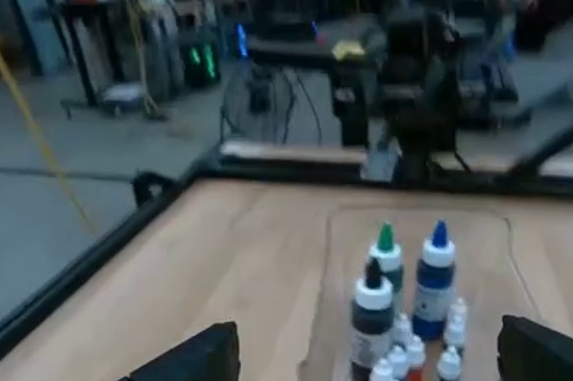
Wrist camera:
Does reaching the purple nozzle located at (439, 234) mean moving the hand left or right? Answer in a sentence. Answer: For the purple nozzle located at (439, 234), it's right.
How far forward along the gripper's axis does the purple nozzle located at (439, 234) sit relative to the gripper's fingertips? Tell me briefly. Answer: Approx. 274mm.
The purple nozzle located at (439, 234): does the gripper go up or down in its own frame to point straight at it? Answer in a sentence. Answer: It's down in the gripper's frame.
